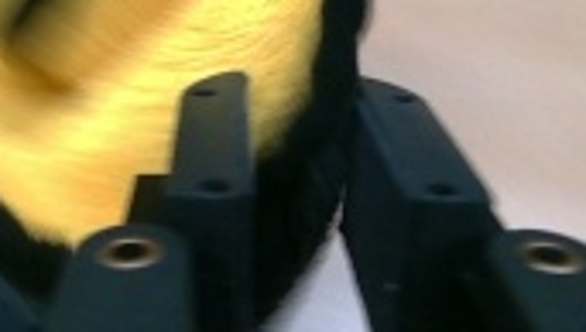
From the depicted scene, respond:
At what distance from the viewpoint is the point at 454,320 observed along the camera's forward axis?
7.8cm

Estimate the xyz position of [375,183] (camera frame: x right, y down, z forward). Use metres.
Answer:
(0.009, 0.002, 0.086)

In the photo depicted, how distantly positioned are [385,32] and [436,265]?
12.6 cm

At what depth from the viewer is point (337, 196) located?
10.1 centimetres

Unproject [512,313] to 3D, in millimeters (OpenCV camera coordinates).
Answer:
(18, 12, 64)

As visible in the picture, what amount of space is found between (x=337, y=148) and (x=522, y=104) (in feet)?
0.336

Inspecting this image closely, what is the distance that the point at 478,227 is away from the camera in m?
0.075

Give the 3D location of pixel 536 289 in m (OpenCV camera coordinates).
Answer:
(0.020, 0.010, 0.065)

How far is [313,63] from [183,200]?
0.124ft

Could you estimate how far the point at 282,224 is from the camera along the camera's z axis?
0.097 meters

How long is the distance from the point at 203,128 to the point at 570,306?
0.044 meters

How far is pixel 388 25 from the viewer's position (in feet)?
0.642

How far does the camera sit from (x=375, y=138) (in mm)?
87

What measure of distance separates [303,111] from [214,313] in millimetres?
34

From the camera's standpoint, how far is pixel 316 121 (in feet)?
0.325

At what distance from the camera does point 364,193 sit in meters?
0.091

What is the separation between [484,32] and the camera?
200 mm
